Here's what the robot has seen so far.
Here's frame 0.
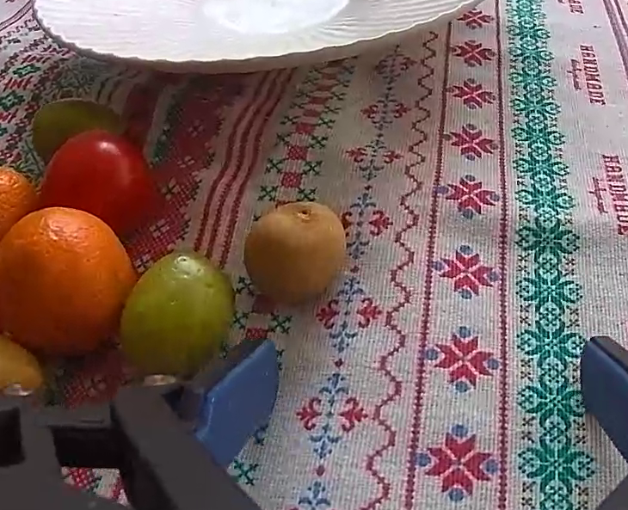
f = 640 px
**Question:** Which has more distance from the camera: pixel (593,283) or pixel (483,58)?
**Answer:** pixel (483,58)

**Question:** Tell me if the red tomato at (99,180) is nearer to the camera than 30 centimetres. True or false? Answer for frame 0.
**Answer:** True.

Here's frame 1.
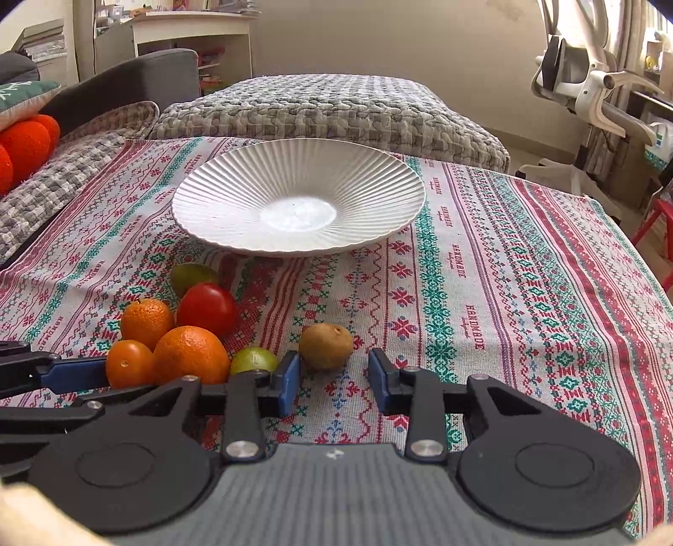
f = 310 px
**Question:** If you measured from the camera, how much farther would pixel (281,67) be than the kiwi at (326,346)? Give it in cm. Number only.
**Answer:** 140.5

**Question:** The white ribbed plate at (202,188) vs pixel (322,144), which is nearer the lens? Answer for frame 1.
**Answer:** white ribbed plate at (202,188)

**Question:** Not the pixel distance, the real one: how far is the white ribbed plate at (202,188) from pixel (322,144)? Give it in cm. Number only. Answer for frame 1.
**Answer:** 14.1

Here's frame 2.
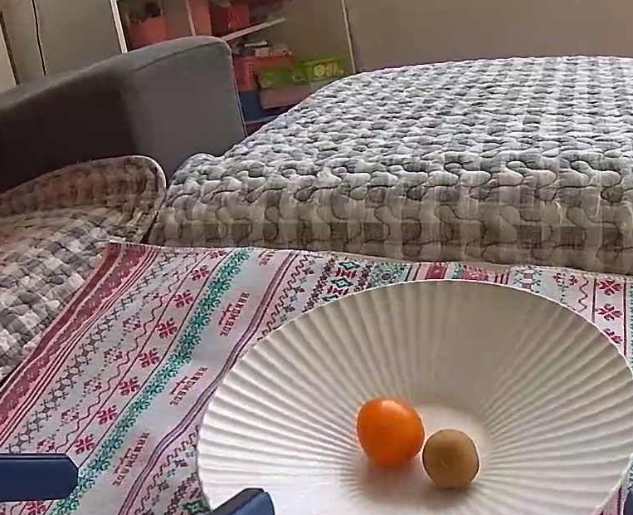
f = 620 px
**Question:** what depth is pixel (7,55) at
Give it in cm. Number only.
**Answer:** 128.8

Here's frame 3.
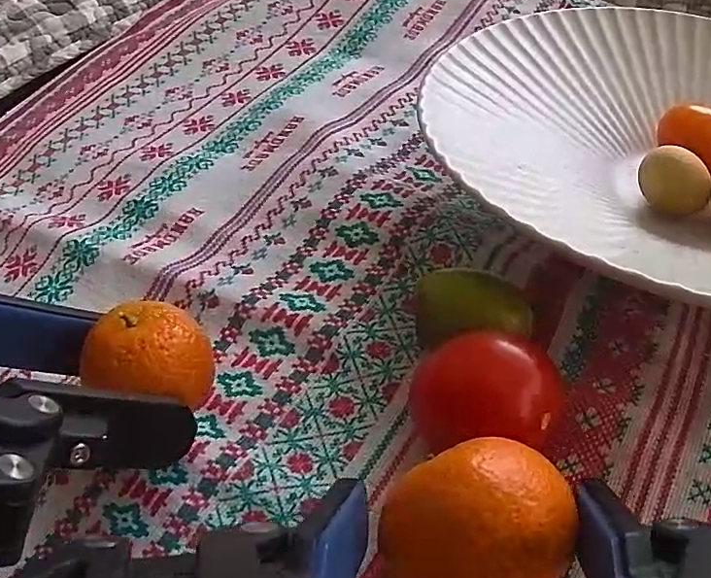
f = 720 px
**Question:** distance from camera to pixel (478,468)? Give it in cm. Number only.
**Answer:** 13.5

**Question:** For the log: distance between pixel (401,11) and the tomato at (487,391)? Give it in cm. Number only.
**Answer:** 28.3

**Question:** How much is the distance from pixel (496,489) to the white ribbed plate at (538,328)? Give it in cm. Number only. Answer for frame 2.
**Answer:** 10.0

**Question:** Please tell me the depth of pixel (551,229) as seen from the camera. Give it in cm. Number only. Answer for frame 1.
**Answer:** 28.7

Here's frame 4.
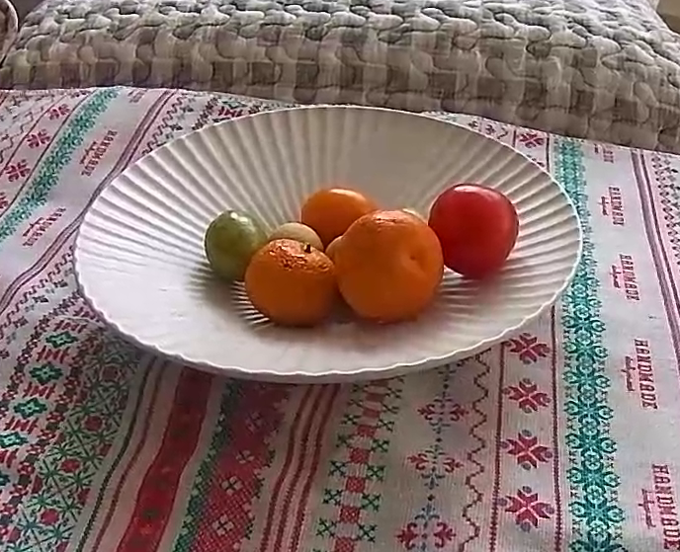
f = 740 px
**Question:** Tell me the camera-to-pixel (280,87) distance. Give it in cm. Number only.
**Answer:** 49.2

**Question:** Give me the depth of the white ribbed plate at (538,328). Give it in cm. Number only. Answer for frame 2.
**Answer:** 31.5

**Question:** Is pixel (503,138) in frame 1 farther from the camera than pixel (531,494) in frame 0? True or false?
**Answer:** True.

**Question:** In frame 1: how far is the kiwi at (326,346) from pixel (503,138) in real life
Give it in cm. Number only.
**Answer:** 204.9

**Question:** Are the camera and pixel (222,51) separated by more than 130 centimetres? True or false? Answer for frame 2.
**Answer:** False.

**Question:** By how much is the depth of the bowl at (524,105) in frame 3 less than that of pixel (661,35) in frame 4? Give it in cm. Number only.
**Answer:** 23.1

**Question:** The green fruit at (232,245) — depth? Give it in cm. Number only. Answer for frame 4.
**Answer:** 30.2

